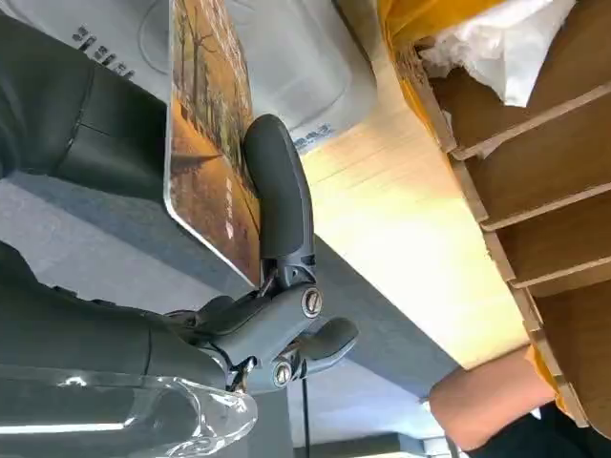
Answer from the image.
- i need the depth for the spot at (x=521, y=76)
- 4.3 inches
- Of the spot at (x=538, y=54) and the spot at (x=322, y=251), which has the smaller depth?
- the spot at (x=538, y=54)
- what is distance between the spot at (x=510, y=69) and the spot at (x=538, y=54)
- 0.3 inches
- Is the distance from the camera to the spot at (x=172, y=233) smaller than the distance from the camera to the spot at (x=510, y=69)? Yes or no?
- no
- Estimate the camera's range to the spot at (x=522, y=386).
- 21.1 inches
